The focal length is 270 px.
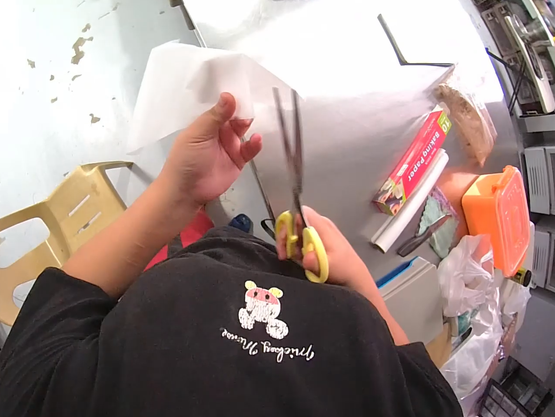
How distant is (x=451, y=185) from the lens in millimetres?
630

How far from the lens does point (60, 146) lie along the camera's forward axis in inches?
44.78

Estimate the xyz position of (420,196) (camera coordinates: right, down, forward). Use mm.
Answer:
(339, -34, 559)

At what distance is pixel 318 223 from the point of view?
293mm

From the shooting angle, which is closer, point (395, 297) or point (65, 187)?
point (395, 297)

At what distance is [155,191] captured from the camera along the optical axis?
24.4 cm

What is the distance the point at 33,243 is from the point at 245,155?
5.646 ft

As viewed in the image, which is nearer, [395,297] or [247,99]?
[247,99]

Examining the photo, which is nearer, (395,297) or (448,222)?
(395,297)

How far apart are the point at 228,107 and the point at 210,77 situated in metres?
0.040

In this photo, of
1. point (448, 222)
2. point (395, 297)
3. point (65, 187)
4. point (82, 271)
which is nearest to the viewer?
point (82, 271)

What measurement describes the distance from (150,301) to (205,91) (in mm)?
189

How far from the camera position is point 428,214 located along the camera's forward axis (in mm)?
594

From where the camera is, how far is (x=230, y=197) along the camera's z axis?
1295mm

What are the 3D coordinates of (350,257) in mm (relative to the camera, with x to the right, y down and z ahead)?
(88, 56, 306)

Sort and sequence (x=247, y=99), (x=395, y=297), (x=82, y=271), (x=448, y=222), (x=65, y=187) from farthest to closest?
(x=65, y=187) > (x=448, y=222) > (x=395, y=297) > (x=82, y=271) > (x=247, y=99)

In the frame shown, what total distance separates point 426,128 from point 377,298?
0.477 meters

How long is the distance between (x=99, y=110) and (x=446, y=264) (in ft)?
5.448

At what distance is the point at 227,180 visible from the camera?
265 mm

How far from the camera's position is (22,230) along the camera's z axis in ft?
3.494

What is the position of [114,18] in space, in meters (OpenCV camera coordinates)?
(-0.942, -1.279, 1.154)

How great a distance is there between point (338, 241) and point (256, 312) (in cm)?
13.6

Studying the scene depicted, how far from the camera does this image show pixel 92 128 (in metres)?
1.165
